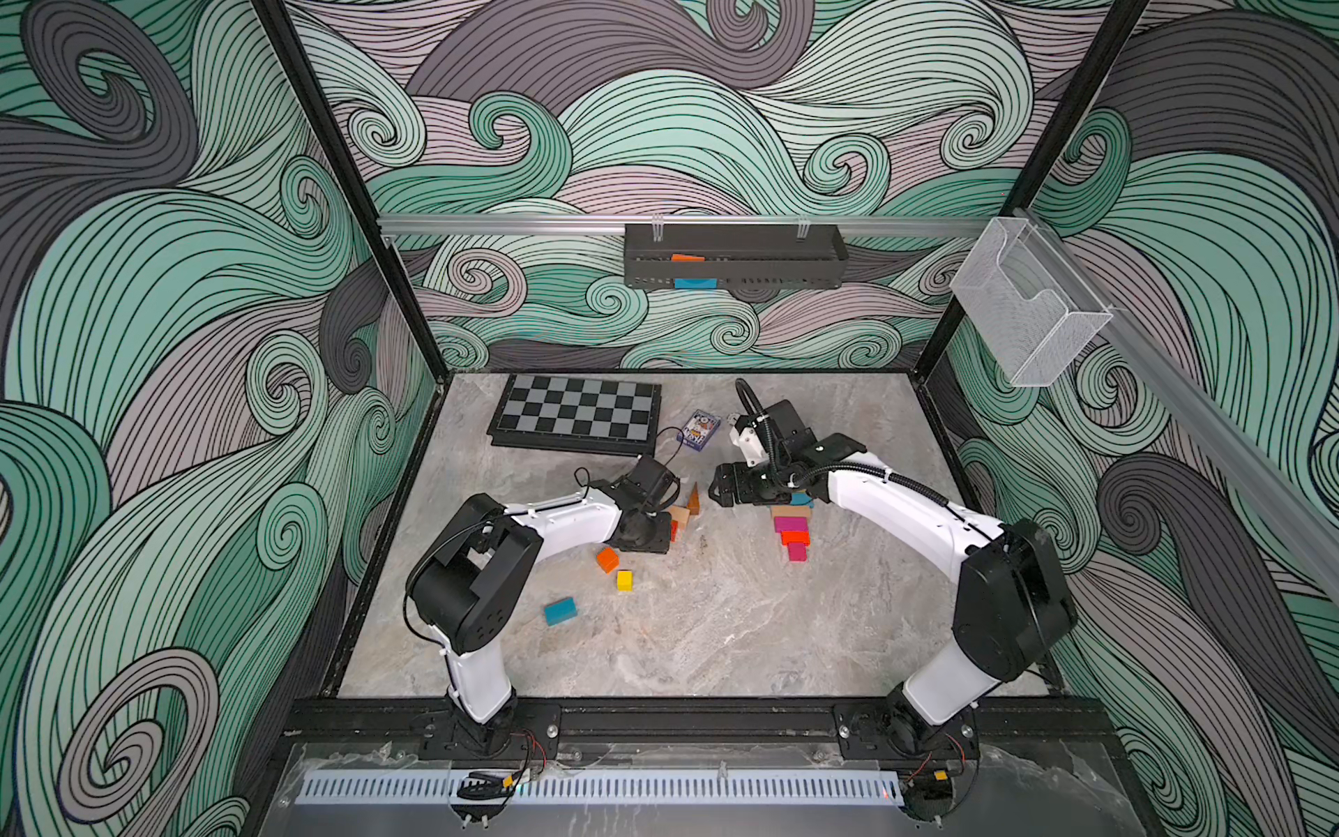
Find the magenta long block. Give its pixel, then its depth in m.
(780, 524), 0.963 m
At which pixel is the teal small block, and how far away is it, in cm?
(563, 609), 86.8 cm
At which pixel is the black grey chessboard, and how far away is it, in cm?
(537, 411), 110.2 cm
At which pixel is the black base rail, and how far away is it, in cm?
(423, 720), 76.2 cm
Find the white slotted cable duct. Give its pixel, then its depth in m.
(831, 787), 0.713 m
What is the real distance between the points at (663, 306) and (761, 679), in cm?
75.3
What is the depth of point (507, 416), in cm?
110.1
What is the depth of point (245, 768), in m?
0.686
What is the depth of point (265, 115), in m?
0.729
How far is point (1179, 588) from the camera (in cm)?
66.6
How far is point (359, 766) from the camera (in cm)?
72.6
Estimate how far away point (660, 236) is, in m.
0.963
